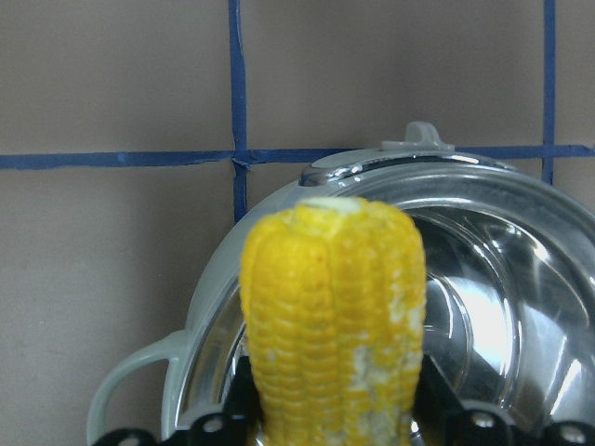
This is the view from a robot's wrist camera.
Depth comparison between the surface at (x=449, y=176) and the surface at (x=491, y=139): which is farther? Use a full sentence.
In this photo, of the surface at (x=449, y=176) and the surface at (x=491, y=139), the more distant one is the surface at (x=491, y=139).
Between the surface at (x=560, y=317) and the surface at (x=424, y=179), which is further from where the shot was taken? Use a full sentence.
As for the surface at (x=424, y=179) and the surface at (x=560, y=317), the farther away is the surface at (x=560, y=317).
How far is the surface at (x=209, y=29) from where the picture was taken? Use a full sentence.
The distance between the lens and the surface at (x=209, y=29) is 28.9 cm.
